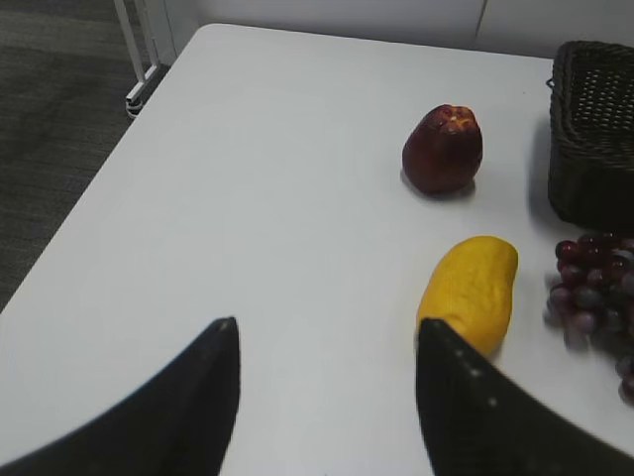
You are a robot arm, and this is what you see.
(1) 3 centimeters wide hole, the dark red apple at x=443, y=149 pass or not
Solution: no
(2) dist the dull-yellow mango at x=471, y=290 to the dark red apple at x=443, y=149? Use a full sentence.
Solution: Measured in 3D, the distance from the dull-yellow mango at x=471, y=290 to the dark red apple at x=443, y=149 is 13.5 centimeters.
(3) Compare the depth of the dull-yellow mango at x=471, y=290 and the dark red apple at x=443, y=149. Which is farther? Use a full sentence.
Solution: Seen from the camera, of the dull-yellow mango at x=471, y=290 and the dark red apple at x=443, y=149 the further one is the dark red apple.
